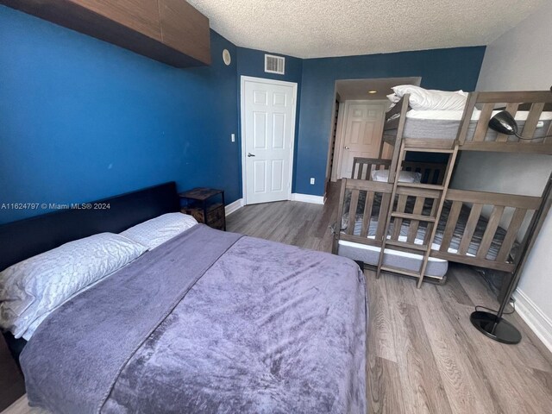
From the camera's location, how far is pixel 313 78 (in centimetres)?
389

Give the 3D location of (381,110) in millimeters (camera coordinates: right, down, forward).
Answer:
(2635, -2399, 5629)

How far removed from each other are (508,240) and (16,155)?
135 inches

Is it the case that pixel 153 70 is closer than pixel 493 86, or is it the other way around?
pixel 153 70

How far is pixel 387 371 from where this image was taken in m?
1.34

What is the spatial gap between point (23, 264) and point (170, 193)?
1273mm

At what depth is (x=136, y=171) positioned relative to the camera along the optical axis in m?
2.04

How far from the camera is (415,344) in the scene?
151 centimetres

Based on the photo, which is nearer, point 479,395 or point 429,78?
point 479,395

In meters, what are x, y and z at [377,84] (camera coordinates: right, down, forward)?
(1.81, -2.18, 4.04)

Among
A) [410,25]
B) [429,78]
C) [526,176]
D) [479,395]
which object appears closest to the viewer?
[479,395]

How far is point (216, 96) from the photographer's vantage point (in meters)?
3.05

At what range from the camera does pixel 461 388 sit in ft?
4.11

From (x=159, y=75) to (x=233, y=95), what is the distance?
1433 millimetres

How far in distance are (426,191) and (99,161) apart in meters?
2.65

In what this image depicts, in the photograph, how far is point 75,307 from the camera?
1.12 meters

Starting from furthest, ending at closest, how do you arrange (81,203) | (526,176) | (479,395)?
1. (526,176)
2. (81,203)
3. (479,395)

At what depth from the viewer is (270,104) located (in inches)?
151

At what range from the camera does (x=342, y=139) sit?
625 centimetres

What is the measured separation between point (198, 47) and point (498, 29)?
128 inches

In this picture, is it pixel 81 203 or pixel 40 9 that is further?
pixel 81 203

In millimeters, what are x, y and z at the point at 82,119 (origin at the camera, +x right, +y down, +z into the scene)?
(-1371, -620, 1598)

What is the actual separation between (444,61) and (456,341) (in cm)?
354
